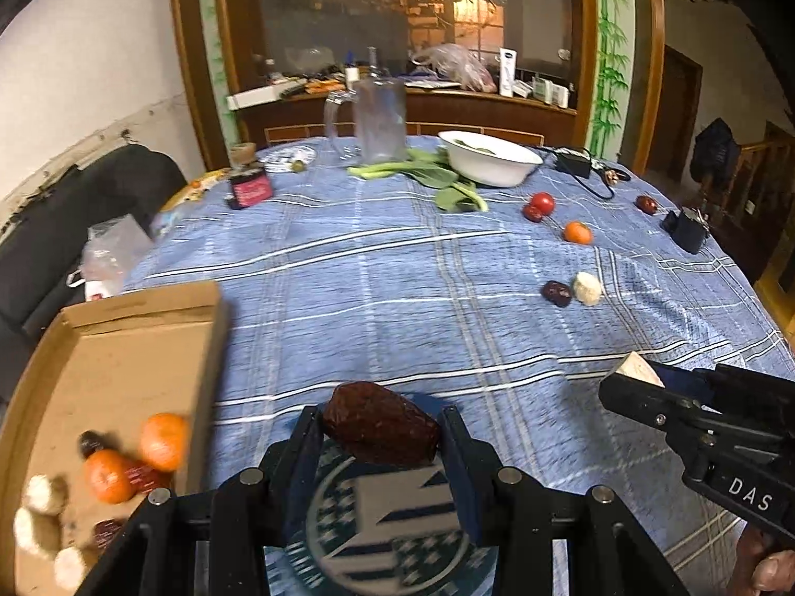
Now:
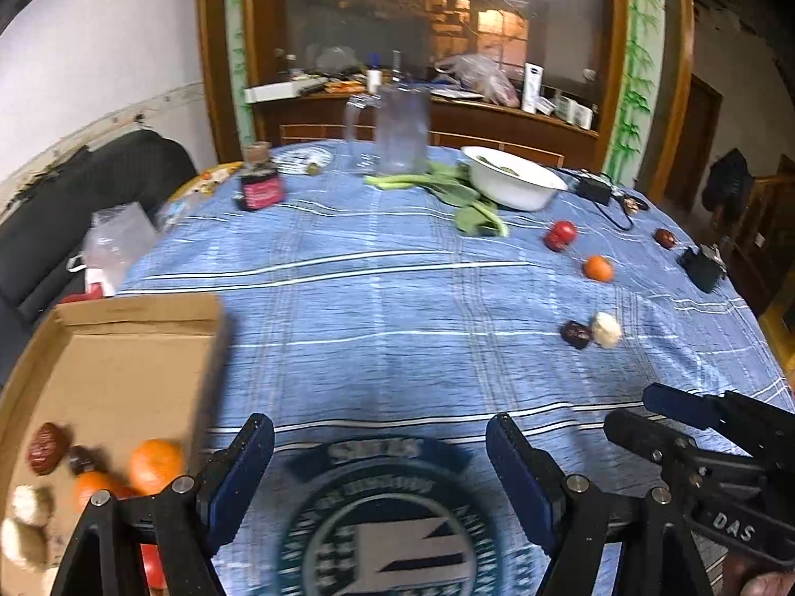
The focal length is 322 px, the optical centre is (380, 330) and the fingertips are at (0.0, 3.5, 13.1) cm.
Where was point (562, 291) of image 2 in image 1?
[541, 255]
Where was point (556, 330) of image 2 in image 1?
[537, 291]
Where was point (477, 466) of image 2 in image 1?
[466, 417]
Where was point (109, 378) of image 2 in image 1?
[117, 370]
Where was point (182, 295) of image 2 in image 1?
[183, 287]
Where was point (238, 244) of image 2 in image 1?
[232, 238]
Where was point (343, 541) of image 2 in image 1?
[343, 495]
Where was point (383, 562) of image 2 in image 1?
[382, 513]
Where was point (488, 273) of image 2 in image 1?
[467, 243]
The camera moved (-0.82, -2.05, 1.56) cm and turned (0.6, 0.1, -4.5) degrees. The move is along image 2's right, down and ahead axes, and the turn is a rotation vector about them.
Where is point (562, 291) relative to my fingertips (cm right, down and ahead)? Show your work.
Same point in image 1: (541, 255)
Lens distortion: too large to triangulate
Depth by eye ≈ 25.2 cm
Right of the camera ≈ 16.2 cm
Down from the camera ≈ -3.4 cm
Offset = (right, down, depth) - fingertips = (16.2, -3.4, 25.2) - (0.0, 3.5, 13.1) = (16.2, -6.9, 12.1) cm
If I closed now, would that point be between the fingertips? no
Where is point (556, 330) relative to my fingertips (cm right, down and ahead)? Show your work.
Same point in image 1: (537, 291)
Lens distortion: too large to triangulate
Depth by eye ≈ 23.9 cm
Right of the camera ≈ 14.6 cm
Down from the camera ≈ 0.0 cm
Offset = (right, down, depth) - fingertips = (14.6, 0.0, 23.9) - (0.0, 3.5, 13.1) = (14.6, -3.5, 10.8) cm
If I closed now, would that point be between the fingertips? no
